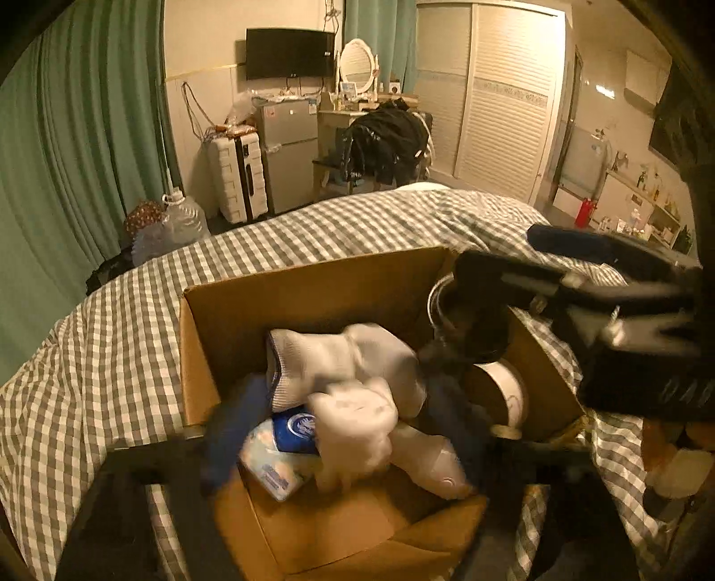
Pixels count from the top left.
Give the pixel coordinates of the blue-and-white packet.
(x=286, y=446)
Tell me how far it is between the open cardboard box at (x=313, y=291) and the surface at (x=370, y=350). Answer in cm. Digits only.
5.7
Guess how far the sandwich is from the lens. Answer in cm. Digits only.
No sandwich in this image
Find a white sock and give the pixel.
(x=358, y=429)
